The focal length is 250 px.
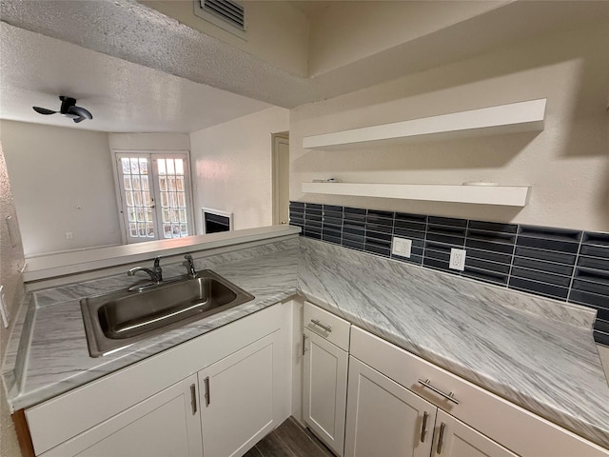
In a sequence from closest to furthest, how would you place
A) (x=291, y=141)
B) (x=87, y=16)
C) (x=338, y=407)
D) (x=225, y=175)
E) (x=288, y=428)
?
(x=87, y=16), (x=338, y=407), (x=288, y=428), (x=291, y=141), (x=225, y=175)

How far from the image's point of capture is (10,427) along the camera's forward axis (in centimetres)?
62

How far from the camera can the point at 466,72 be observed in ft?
3.78

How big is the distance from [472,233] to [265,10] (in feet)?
4.71

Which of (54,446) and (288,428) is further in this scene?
(288,428)

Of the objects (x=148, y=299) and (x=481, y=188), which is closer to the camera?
(x=481, y=188)

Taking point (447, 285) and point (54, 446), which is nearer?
point (54, 446)

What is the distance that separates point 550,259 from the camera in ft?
3.30

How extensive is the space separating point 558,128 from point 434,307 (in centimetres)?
85

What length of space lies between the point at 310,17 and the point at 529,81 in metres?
1.09

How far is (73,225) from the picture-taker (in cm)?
485

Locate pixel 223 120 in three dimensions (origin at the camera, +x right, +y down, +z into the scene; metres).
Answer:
(-1.21, -1.60, 3.73)

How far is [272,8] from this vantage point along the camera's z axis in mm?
1207

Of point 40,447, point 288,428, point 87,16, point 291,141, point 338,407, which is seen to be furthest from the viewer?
point 291,141

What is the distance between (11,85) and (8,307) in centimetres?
297

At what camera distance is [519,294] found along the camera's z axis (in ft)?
3.55

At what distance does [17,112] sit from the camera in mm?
3520

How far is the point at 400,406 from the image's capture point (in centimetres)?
97

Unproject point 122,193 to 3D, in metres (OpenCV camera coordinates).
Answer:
(-3.81, -0.73, 5.26)

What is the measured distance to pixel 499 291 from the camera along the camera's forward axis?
3.71ft

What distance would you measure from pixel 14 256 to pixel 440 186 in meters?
1.71

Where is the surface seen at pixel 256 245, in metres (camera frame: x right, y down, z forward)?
(-0.34, 0.12, 1.80)

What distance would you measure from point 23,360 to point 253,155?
9.71 feet
